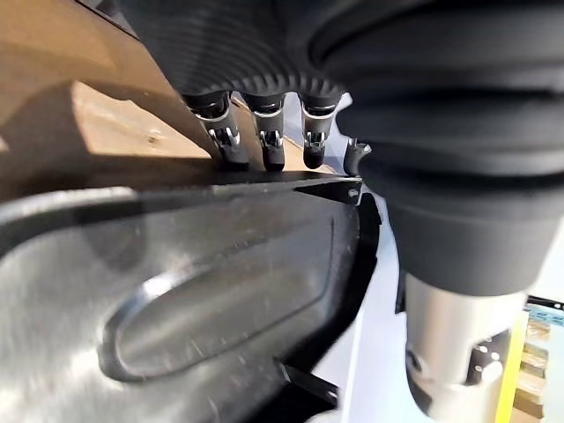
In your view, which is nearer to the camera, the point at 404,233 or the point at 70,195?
the point at 404,233

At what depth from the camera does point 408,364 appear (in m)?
0.080

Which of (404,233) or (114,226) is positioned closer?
(404,233)

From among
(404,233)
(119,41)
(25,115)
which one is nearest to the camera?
(404,233)

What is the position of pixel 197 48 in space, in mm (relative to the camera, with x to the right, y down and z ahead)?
(-23, -45, 69)

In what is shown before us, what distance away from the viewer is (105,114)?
0.346 ft

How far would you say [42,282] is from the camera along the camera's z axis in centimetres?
10.7

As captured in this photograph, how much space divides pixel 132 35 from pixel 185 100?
41 mm

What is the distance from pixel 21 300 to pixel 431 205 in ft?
0.422

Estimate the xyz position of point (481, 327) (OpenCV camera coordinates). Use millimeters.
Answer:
(43, 22, 62)

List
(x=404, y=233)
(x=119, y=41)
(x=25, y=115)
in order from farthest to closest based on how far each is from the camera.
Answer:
(x=119, y=41), (x=25, y=115), (x=404, y=233)

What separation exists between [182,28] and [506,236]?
80 mm

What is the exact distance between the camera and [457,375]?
0.228ft

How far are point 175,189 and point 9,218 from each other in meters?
0.059

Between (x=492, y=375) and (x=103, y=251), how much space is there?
0.478 ft

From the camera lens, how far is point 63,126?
0.096 m

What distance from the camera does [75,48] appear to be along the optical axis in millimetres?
96

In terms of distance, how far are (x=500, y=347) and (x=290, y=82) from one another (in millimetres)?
86

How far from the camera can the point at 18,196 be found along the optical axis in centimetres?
8.8

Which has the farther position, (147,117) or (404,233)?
(147,117)

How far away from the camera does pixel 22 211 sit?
0.293 feet

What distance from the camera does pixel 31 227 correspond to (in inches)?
3.68

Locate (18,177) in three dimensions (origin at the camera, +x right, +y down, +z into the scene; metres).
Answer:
(-0.087, -0.016, 0.088)
